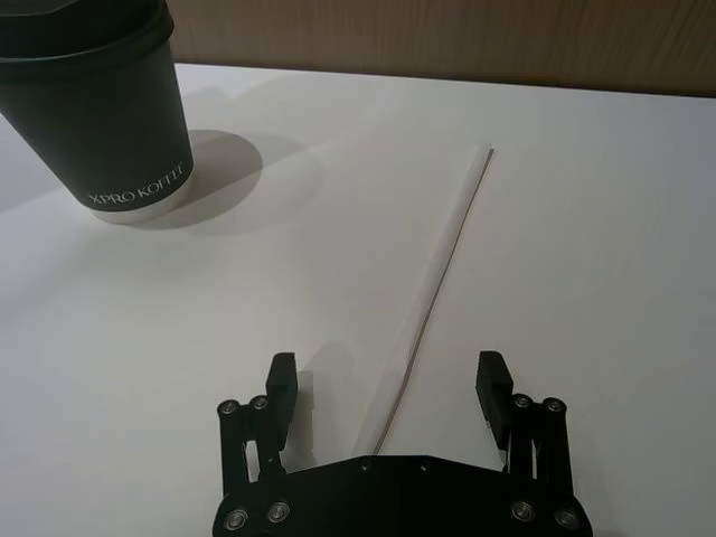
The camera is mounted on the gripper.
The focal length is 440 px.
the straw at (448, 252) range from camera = 233 millimetres
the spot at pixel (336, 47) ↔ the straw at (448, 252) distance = 206 millimetres
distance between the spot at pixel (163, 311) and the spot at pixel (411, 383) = 119 millimetres
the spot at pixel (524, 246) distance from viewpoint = 236 millimetres
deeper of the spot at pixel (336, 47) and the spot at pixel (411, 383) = The spot at pixel (336, 47)
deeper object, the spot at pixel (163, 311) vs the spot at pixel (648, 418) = The spot at pixel (163, 311)
